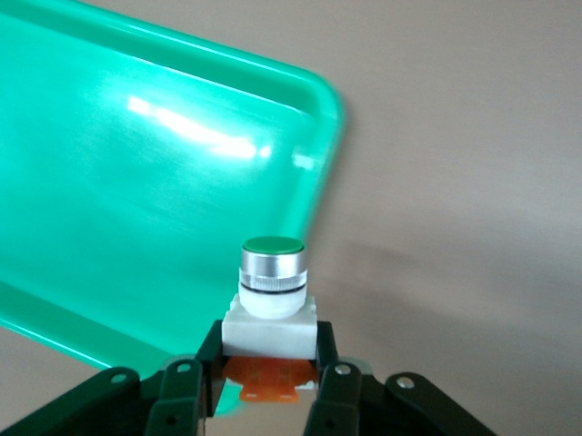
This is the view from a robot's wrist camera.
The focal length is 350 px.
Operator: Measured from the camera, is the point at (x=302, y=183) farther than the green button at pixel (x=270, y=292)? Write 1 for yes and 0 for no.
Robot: 1
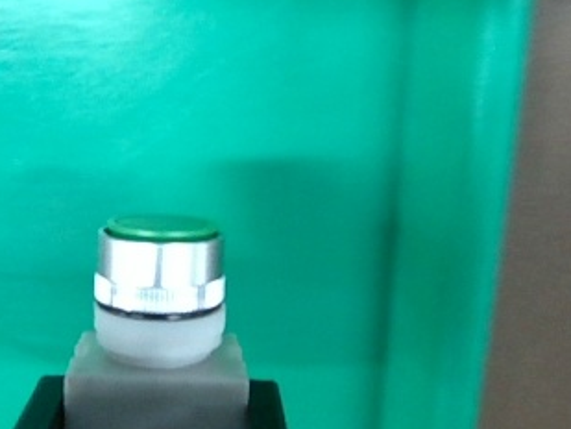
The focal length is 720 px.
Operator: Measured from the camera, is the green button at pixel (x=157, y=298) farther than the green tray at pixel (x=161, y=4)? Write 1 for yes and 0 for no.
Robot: 0
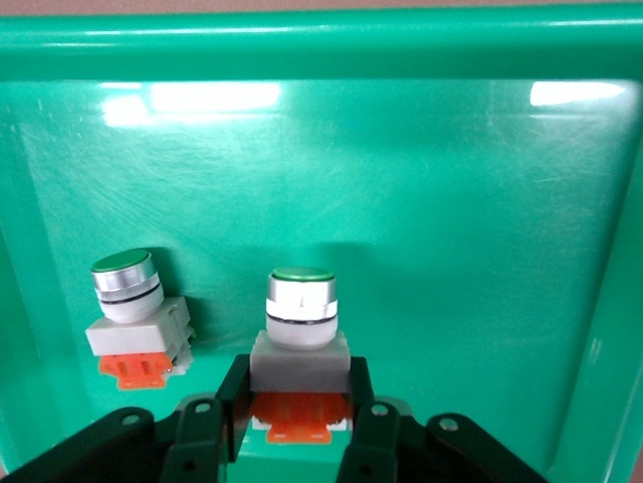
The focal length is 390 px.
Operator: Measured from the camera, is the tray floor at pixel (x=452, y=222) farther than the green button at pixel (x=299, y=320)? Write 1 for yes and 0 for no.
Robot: 1
